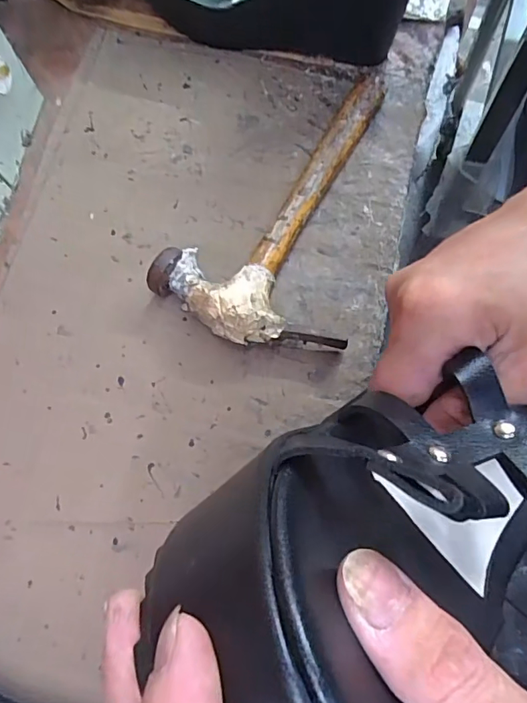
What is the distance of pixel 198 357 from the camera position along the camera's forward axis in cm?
34.9

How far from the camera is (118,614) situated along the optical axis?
0.13 metres

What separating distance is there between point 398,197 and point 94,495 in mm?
305

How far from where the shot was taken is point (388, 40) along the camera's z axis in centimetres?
38.0

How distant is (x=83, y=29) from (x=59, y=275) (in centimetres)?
23.7

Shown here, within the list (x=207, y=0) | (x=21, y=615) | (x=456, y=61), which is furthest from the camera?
(x=456, y=61)

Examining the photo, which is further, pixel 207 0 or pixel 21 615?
pixel 207 0

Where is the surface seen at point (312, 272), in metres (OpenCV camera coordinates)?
(0.038, -0.059, 0.359)

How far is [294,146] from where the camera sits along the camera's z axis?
389 mm

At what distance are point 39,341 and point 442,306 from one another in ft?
0.98

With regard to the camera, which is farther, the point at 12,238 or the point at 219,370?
the point at 12,238

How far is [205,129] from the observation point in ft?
1.32

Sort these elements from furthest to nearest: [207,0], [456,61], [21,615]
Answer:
[456,61] > [207,0] > [21,615]

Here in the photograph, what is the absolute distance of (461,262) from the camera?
165 millimetres

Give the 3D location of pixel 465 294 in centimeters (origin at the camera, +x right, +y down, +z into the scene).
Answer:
(6.7, -1.9, 15.7)

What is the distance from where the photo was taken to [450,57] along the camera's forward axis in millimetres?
418

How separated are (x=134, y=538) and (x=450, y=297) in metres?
0.25

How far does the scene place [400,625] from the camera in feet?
0.36

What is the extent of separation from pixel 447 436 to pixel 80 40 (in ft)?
1.53

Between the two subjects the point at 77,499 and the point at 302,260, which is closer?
the point at 77,499

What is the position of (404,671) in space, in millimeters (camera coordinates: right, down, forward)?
(31, 69, 104)

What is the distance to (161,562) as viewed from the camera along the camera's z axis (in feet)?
0.52

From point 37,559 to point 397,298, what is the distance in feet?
0.93
